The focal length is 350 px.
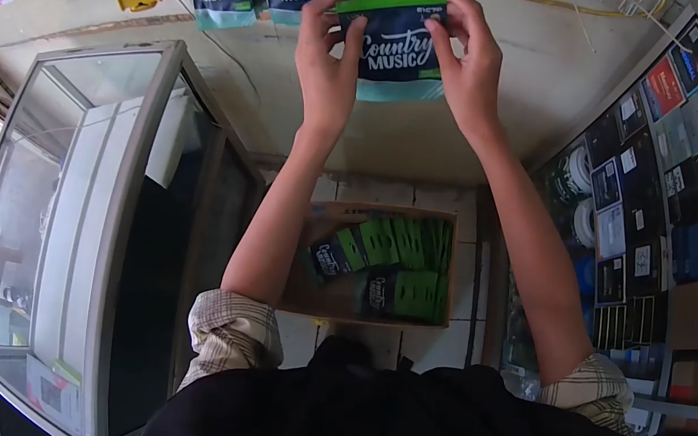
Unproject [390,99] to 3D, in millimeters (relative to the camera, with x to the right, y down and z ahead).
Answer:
(47, -129, 370)

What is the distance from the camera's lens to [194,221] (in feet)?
2.379

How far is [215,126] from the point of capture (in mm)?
778

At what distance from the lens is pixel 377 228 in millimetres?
783

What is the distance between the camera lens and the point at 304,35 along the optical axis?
26.3cm

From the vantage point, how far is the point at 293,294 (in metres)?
0.865

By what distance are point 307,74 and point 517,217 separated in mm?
236

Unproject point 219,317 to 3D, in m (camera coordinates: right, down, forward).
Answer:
(-0.117, 0.094, 0.299)

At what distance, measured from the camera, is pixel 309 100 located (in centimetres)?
30.2

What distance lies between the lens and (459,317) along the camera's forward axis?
127.5 centimetres

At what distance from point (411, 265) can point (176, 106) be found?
1.980ft

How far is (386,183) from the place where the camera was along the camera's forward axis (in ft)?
4.541

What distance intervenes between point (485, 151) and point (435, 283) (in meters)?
0.450

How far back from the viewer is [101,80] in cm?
79.7

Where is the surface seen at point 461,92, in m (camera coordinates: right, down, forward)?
(0.100, -0.107, 0.281)

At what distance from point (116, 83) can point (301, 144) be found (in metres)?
0.831

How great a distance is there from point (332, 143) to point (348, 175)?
3.403ft
